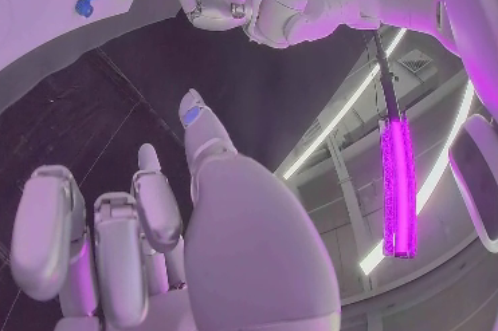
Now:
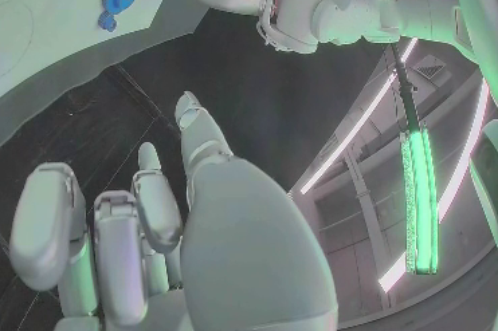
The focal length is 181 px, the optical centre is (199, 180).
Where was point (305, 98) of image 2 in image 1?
[287, 84]
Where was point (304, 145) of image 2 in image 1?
[285, 130]
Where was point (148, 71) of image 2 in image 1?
[129, 56]
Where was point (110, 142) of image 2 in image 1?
[91, 128]
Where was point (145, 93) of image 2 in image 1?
[126, 77]
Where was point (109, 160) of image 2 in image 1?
[90, 145]
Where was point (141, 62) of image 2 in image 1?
[122, 46]
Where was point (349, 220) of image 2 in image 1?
[331, 205]
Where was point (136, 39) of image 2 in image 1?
[114, 24]
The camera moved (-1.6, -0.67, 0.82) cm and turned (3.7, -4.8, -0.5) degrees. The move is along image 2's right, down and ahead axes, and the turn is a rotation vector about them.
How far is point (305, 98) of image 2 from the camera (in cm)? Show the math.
Match in image 1: (287, 84)
Lens distortion: too large to triangulate
Depth by eye ≈ 100.1 cm
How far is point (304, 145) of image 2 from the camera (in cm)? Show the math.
Match in image 1: (285, 130)
Lens distortion: too large to triangulate
Depth by eye ≈ 114.8 cm
